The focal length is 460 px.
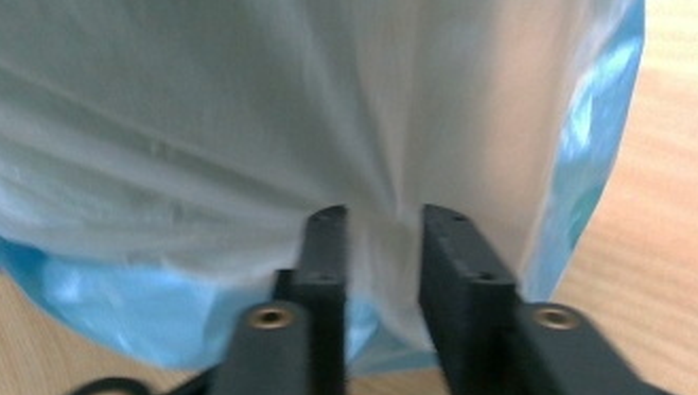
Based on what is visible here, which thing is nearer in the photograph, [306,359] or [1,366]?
[306,359]

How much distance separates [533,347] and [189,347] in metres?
0.148

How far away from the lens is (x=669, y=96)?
28.3cm

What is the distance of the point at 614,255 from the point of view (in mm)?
195

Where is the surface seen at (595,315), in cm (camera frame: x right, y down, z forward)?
(9.4, 4.5, 17.4)

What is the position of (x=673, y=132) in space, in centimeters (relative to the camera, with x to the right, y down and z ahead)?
(17.8, -3.5, 25.4)

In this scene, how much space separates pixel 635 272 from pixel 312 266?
0.531 ft

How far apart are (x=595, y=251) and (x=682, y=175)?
71 millimetres

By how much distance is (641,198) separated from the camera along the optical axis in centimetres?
21.9

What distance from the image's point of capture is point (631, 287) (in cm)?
18.1

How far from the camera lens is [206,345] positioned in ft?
0.576

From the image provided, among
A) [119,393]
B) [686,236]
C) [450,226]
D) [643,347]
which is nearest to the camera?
[119,393]

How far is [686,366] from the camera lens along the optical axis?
15.2 centimetres

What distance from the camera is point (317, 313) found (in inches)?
2.93

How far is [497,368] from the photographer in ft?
0.250

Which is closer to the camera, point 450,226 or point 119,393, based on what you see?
point 119,393

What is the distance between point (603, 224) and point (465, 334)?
0.543 feet

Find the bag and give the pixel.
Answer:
(215, 113)
